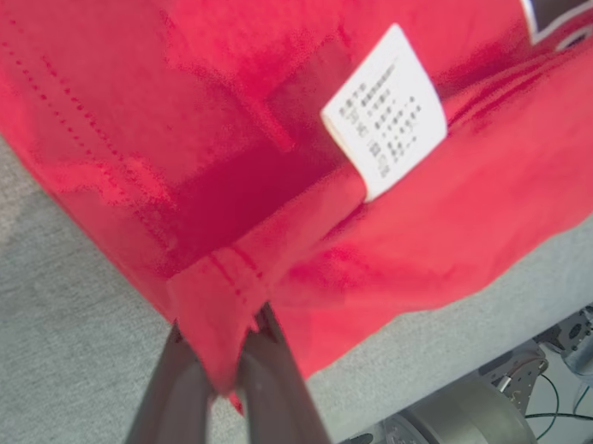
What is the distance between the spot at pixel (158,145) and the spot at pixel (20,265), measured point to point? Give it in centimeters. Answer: roughly 5.1 centimeters
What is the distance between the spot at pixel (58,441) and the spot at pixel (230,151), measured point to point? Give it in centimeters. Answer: roughly 11.7 centimeters
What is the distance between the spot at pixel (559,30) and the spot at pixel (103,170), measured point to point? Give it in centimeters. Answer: roughly 14.9 centimeters
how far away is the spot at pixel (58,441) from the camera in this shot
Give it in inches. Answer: roughly 5.2 inches
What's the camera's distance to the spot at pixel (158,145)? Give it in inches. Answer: roughly 4.3 inches
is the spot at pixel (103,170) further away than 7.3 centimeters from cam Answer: yes
